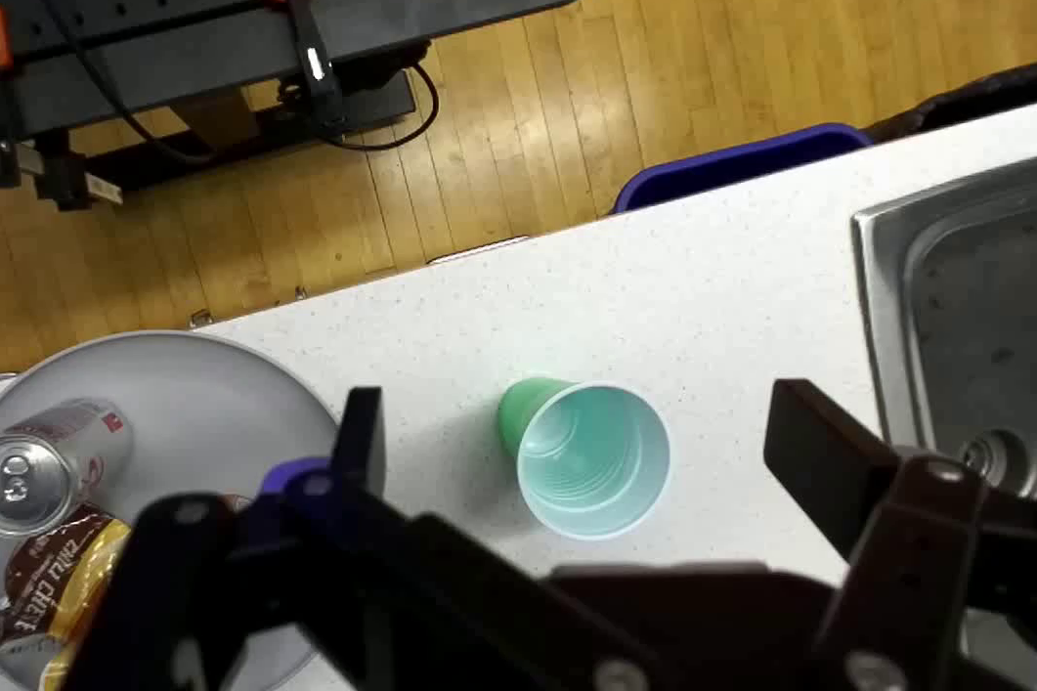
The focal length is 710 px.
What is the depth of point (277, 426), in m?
0.481
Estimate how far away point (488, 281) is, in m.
0.497
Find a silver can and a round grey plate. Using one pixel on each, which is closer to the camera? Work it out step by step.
Silver can: at (29, 474), depth ≈ 36.0 cm
Round grey plate: at (229, 418), depth ≈ 47.5 cm
Depths: 36.0 < 47.5
Closer to the camera: silver can
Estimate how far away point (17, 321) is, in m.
1.247
